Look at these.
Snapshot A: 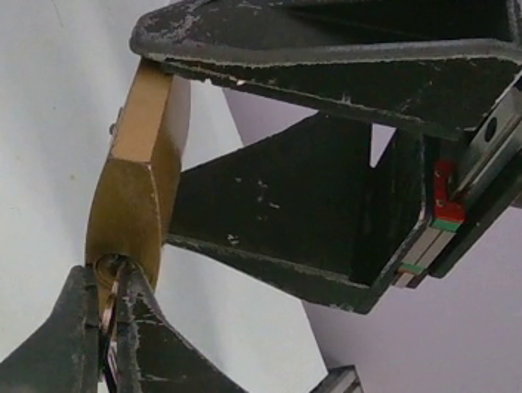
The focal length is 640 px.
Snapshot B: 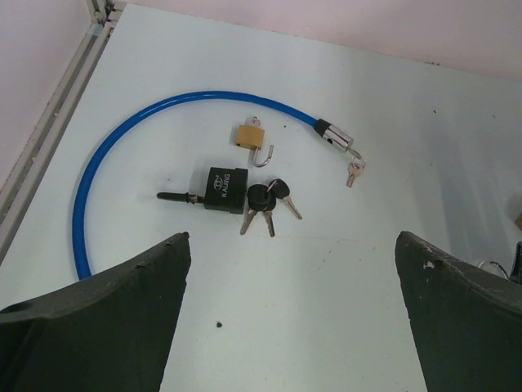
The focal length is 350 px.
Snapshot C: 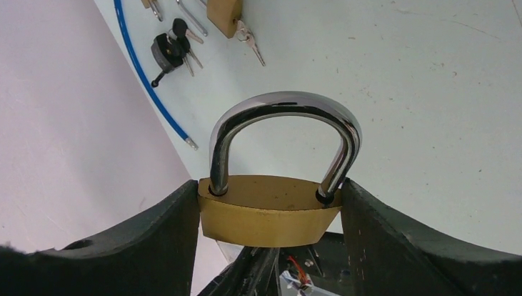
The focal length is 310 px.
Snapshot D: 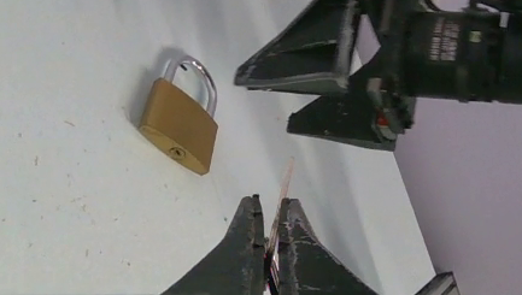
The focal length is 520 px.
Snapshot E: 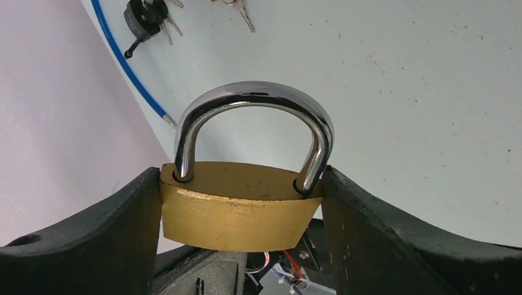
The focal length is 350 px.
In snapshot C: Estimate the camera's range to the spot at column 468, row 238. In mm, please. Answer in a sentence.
Its depth is about 295 mm.

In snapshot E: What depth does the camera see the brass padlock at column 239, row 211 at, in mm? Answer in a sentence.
That's 131 mm.

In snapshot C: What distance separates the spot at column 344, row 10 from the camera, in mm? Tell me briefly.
Somewhere near 279 mm.

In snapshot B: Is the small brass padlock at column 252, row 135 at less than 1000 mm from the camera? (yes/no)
Yes

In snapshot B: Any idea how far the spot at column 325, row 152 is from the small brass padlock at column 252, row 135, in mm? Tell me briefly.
Roughly 110 mm in a straight line.

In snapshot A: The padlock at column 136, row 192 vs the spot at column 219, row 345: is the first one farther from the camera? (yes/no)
No

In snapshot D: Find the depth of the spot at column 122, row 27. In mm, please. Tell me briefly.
About 409 mm.

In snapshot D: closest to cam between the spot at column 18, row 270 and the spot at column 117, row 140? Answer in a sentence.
The spot at column 18, row 270 is in front.

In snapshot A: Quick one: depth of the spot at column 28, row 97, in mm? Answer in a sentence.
I'd estimate 434 mm.

